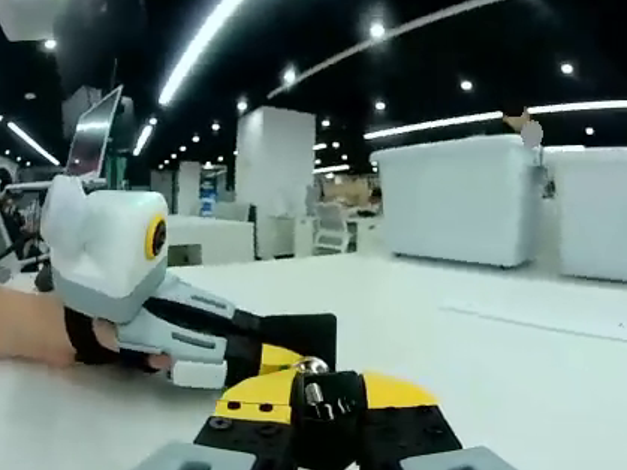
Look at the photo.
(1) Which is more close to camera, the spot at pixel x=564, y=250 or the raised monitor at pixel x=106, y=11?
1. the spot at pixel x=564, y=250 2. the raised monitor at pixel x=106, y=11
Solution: 1
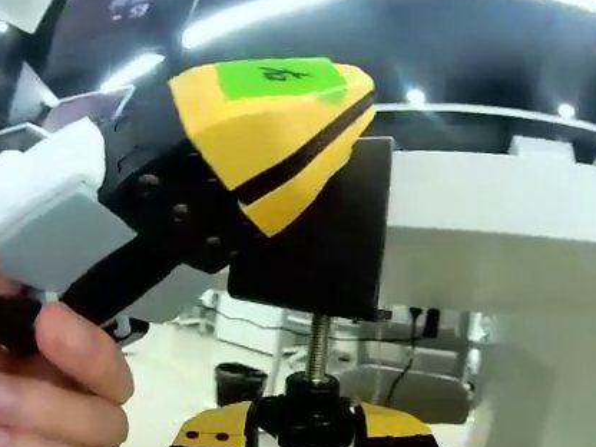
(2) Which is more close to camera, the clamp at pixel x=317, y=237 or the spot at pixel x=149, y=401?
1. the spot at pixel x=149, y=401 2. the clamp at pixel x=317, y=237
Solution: 2
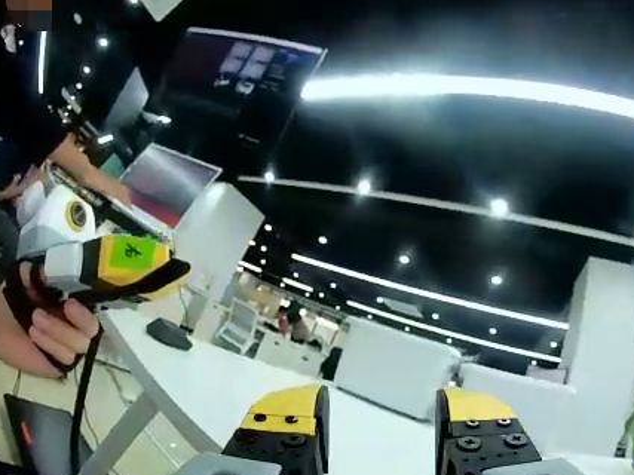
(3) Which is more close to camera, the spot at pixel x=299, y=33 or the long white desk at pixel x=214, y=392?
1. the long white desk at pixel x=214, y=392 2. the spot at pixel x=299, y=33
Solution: 1
